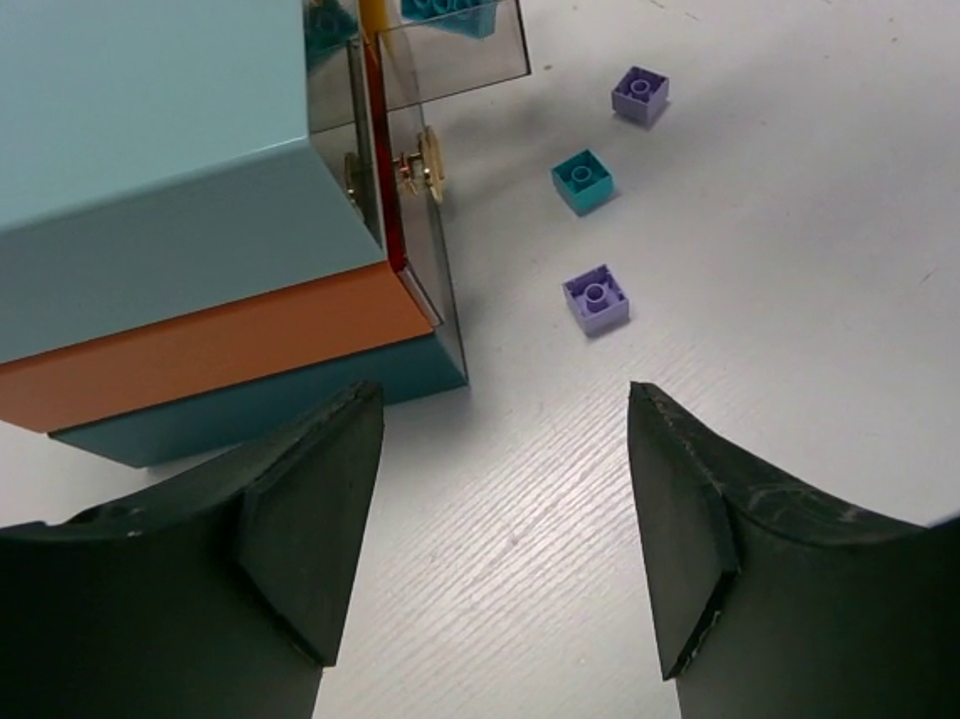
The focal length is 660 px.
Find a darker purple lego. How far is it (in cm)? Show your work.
Position in the image: (641, 96)
Endpoints: (630, 120), (649, 71)
Size in the image = √((649 − 630)² + (120 − 71)²) = 53 px
Physical size ≈ 4.0 cm
Distance = focal length × physical size ÷ size in the image = 660 × 4.0 ÷ 53 = 49.8 cm
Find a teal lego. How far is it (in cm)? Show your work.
Position in the image: (584, 180)
Endpoints: (569, 158), (598, 206)
Size in the image = √((598 − 569)² + (206 − 158)²) = 56 px
Physical size ≈ 4.0 cm
Distance = focal length × physical size ÷ size in the image = 660 × 4.0 ÷ 56 = 47.1 cm
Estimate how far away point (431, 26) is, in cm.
37.6
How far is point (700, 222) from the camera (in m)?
0.46
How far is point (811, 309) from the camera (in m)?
0.41
